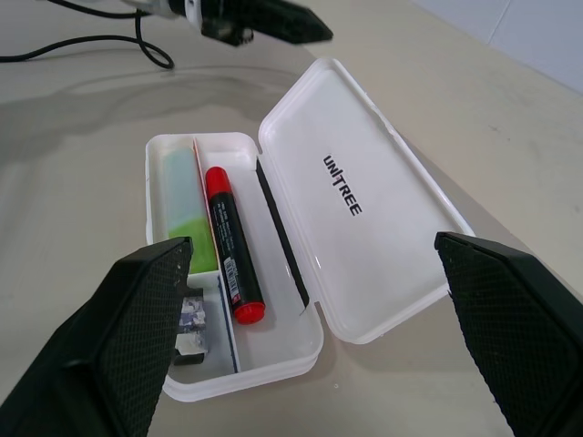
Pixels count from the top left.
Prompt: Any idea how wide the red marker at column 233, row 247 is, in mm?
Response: 19 millimeters

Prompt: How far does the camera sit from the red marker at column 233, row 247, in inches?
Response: 9.2 inches

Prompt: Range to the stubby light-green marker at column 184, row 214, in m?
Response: 0.247 meters

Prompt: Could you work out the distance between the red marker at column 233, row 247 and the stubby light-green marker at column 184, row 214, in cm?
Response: 4.4 centimeters

